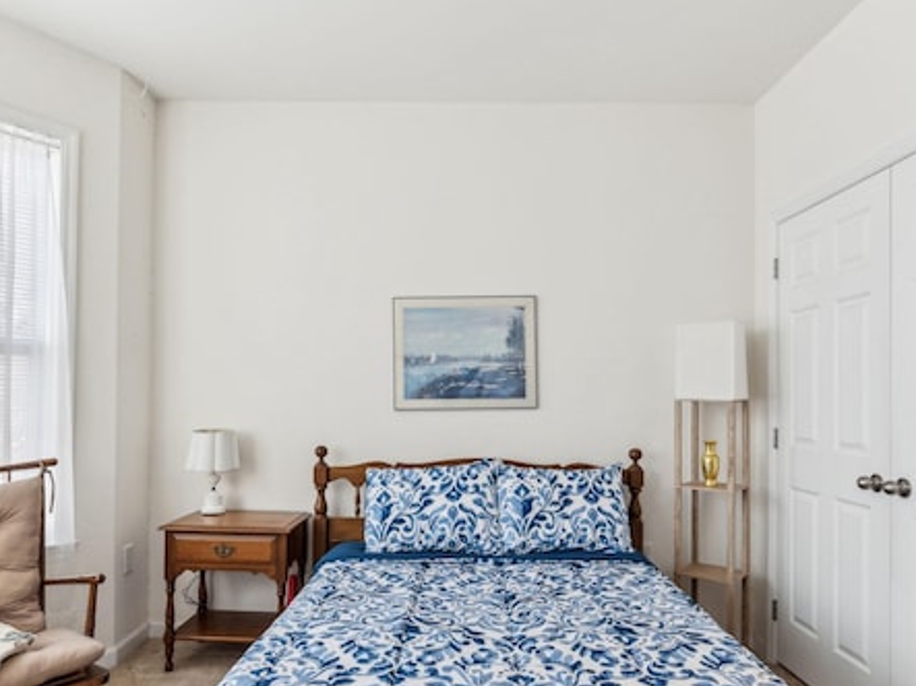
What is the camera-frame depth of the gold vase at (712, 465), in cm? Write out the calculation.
Opposite edges: (710, 440), (711, 486)
Physical size parallel to the image plane ≈ 23.8 cm
Size in pixels = √((711 - 710)² + (486 - 440)²) = 46 px
Focal length ≈ 630 px
Depth = focal length × physical size / size in pixels = 630 × 23.8 / 46 = 326.0 cm
